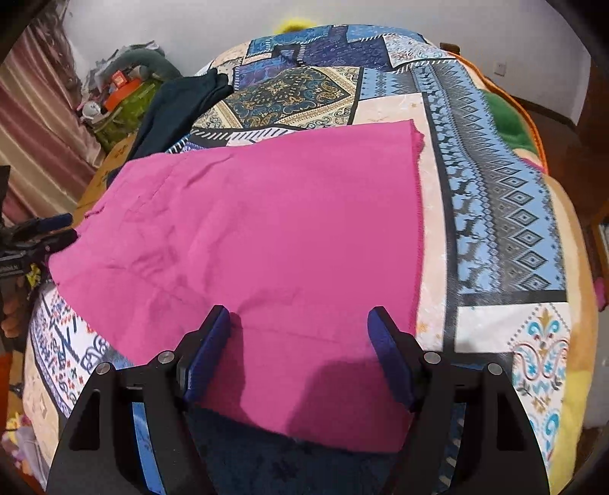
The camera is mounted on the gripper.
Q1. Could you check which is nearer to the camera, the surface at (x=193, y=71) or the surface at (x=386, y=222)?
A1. the surface at (x=386, y=222)

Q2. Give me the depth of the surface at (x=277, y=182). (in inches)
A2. 6.6 in

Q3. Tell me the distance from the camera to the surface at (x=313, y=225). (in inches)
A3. 5.6 in

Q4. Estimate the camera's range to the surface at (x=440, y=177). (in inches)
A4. 5.6 in

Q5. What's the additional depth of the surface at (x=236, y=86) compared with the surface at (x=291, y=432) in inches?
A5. 16.3 in

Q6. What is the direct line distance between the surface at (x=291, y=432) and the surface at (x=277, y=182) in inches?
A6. 6.2 in

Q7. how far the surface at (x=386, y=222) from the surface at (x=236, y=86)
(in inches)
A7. 23.4 in

